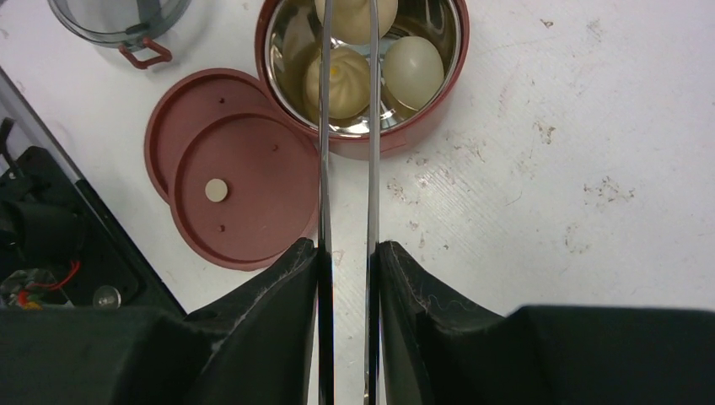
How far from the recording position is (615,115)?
0.299m

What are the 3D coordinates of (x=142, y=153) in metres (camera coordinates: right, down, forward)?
(-0.216, -0.050, 0.370)

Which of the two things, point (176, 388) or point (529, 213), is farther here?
point (529, 213)

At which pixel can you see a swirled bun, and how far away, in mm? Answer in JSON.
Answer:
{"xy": [341, 80], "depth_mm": 295}

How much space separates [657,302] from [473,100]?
216mm

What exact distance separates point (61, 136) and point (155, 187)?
143 millimetres

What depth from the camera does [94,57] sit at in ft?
1.277

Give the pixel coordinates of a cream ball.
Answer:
(354, 13)

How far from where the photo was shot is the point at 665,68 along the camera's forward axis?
0.968 ft

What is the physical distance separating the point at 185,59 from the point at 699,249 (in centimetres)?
48.3

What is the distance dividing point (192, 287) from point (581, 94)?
38.8cm

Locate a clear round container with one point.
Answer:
[118, 17]

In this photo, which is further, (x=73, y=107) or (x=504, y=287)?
(x=73, y=107)

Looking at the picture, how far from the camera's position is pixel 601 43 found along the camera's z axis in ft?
1.000

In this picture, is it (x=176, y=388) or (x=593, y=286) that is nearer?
(x=176, y=388)

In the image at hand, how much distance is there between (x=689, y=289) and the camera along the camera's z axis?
0.280 meters

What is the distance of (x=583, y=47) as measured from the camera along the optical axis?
307 millimetres

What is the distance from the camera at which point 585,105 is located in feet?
0.994

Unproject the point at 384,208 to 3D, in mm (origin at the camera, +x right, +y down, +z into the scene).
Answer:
(26, 6, 324)

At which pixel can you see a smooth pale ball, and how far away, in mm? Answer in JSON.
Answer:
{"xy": [413, 61], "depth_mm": 282}

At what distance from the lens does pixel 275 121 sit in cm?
33.0
